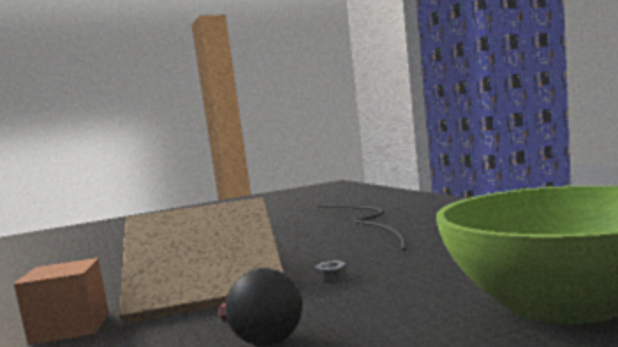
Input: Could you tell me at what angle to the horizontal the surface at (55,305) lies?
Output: 90 degrees.
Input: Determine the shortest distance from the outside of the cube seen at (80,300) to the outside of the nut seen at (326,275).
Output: 14.0 centimeters.
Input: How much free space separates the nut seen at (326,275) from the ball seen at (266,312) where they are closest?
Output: 7.5 centimeters.
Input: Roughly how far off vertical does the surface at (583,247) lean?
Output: 9 degrees.
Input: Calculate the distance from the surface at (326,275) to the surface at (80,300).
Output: 15.3 centimeters.
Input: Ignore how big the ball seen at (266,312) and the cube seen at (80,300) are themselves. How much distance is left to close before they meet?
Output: 9.9 centimeters.
